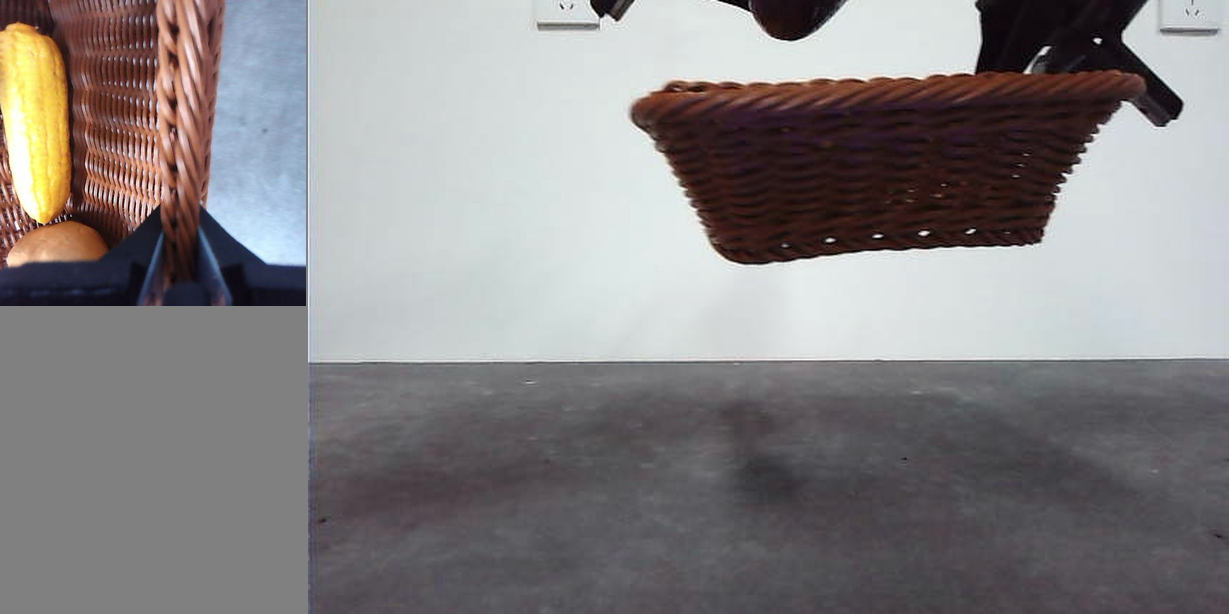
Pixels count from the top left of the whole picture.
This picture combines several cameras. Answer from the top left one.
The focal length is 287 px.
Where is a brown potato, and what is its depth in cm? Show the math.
Location: (57, 243)
Edges: (14, 245), (101, 239)
Size in pixels = √((101 - 14)² + (245 - 239)²) = 87 px
Real size ≈ 5.9 cm
Depth = focal length · real size / size in pixels = 287 · 5.9 / 87 = 19.5 cm
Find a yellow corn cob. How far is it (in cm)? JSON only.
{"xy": [31, 118], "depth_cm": 18.8}
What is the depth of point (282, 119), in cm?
27.6
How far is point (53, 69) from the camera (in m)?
0.194
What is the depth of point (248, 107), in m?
0.292
